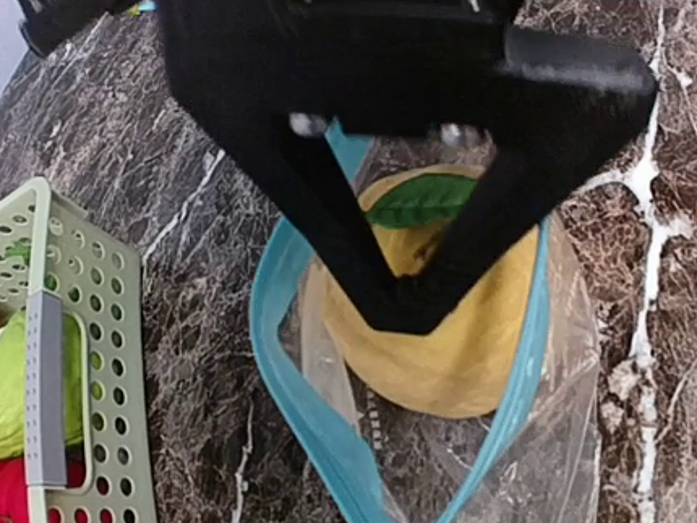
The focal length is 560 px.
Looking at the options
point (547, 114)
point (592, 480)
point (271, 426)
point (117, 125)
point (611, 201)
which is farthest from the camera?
point (117, 125)

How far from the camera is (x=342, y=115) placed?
0.241 ft

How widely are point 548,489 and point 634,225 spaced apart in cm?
10.8

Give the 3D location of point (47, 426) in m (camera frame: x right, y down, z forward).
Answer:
(-0.117, 0.062, 0.187)

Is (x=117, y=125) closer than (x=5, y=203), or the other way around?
(x=5, y=203)

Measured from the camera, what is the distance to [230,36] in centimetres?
6.5

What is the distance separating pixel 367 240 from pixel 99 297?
0.654 feet

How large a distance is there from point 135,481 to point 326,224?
8.01 inches

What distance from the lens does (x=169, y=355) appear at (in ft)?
0.902

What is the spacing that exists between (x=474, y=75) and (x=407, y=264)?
8.7 cm

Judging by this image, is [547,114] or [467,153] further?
[467,153]

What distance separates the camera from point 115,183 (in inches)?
13.47

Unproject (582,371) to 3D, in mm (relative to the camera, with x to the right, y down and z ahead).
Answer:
(87, 41, 191)

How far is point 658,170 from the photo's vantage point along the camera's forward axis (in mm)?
203

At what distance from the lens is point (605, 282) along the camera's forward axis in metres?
0.199

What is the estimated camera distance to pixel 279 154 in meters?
0.082

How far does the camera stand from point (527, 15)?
25.7 cm

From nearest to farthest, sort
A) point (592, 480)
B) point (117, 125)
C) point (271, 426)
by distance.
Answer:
point (592, 480) → point (271, 426) → point (117, 125)

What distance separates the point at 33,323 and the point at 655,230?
25.3 cm

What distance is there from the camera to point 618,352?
188 millimetres

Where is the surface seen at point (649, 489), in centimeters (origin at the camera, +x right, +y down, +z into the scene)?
(10.6, 8.1, 16.6)

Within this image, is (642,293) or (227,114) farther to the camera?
(642,293)

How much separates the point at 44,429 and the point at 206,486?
0.085 m
